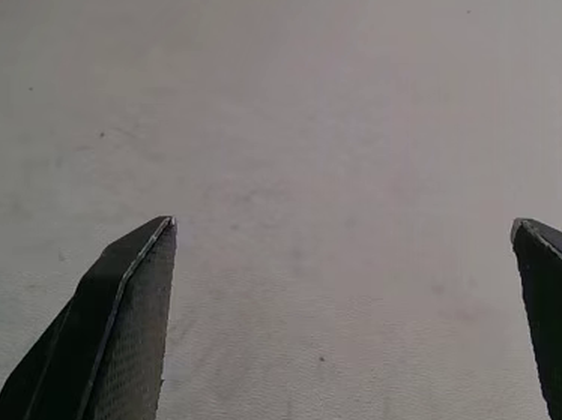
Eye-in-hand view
Determine whether the point at x=247, y=291 or the point at x=514, y=131 is closer to the camera. Reply in plain English.
=> It looks like the point at x=247, y=291 is nearer.
Determine whether the point at x=80, y=11 or the point at x=555, y=377 is closer to the camera. Reply in plain English.
=> It looks like the point at x=555, y=377 is nearer.
how far away is the point at x=90, y=171 from the camera in this shot
[inches] No need to be exact. Reply in plain English.
=> The point at x=90, y=171 sits about 7 inches away.
